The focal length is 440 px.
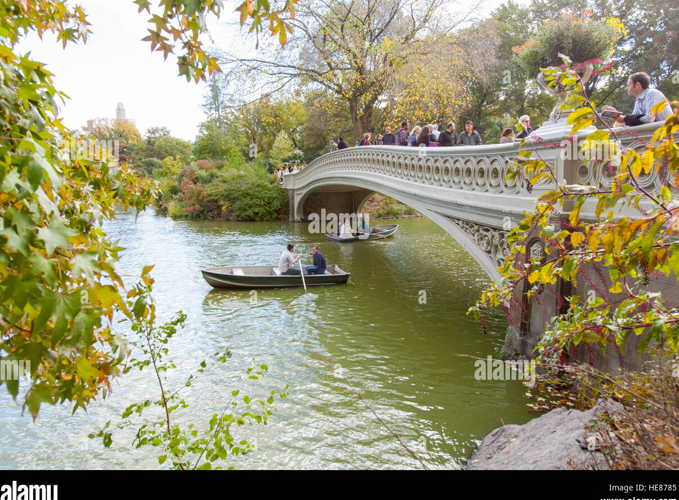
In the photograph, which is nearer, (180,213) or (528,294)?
(528,294)

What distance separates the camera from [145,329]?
159 inches

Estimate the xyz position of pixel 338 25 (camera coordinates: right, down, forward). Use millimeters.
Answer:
(-51, -10099, 19732)

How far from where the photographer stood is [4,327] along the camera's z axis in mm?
1102

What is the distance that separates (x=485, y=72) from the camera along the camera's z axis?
70.0ft

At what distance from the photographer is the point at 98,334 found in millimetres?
2222

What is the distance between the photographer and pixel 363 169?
15185mm

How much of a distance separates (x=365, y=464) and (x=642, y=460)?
312 centimetres

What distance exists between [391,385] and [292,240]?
1484 centimetres

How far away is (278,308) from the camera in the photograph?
10.1m

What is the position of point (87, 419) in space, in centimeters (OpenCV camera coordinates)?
(-315, 211, 544)

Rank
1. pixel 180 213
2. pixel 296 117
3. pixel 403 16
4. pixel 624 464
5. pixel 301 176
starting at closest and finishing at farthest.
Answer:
pixel 624 464, pixel 403 16, pixel 301 176, pixel 180 213, pixel 296 117

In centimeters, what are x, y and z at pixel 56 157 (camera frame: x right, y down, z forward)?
(-124, -41, 192)

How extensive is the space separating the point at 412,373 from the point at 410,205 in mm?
5565

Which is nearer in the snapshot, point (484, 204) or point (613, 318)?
point (613, 318)

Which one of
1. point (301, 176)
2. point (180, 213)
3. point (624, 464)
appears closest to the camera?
point (624, 464)

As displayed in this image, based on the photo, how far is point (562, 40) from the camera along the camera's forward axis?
48.8ft

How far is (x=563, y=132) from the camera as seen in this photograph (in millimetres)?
5406

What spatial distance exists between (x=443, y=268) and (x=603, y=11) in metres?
26.7

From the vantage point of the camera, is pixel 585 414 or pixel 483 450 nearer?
pixel 585 414

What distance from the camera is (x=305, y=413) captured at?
18.2ft

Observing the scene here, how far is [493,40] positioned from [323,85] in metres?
8.98
